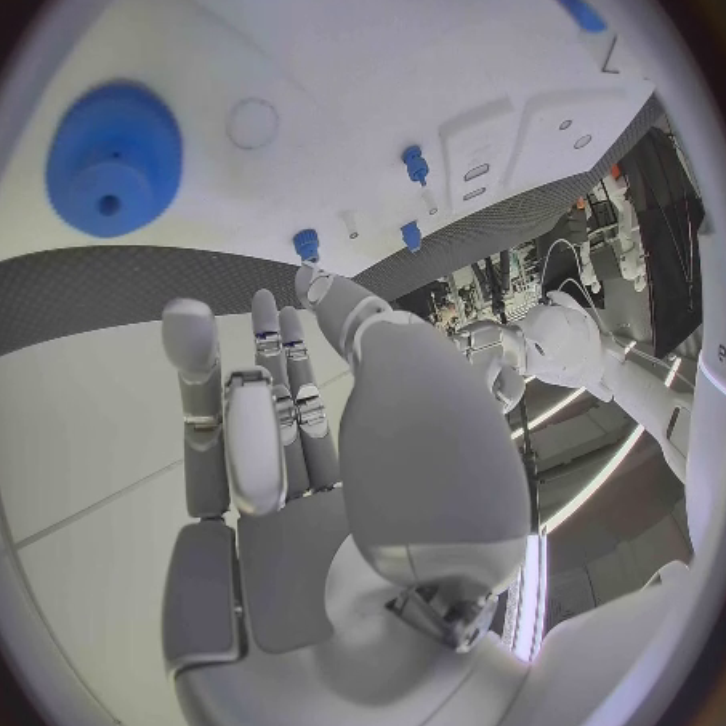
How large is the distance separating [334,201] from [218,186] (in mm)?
87

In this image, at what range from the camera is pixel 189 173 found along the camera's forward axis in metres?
0.070

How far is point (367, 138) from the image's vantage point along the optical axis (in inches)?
4.03

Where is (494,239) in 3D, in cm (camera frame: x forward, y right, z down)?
(40.2, 29.4, -21.7)

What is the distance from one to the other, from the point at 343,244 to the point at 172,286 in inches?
7.08

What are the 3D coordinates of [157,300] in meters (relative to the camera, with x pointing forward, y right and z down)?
(0.148, -0.198, -0.049)

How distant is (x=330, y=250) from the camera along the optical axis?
0.229 metres

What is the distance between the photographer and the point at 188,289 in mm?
163

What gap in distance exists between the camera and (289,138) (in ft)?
0.275

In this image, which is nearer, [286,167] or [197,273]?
[286,167]

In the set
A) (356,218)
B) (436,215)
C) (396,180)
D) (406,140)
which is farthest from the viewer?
(436,215)

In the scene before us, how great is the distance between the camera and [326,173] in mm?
119

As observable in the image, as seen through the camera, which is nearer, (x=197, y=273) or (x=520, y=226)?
(x=197, y=273)

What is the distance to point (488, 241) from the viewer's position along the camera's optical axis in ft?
1.319

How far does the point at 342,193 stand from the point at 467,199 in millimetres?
143

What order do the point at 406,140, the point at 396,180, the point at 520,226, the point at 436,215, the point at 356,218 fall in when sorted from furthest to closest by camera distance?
the point at 520,226 → the point at 436,215 → the point at 356,218 → the point at 396,180 → the point at 406,140

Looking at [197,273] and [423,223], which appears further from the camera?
[423,223]

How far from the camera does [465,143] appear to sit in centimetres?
11.3

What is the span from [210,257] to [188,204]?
62 millimetres

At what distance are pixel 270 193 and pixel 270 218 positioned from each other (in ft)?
0.082

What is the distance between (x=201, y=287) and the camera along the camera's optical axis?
0.173 meters

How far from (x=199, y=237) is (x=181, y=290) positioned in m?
0.074

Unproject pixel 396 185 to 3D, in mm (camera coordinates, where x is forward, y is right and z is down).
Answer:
(156, 29, -118)
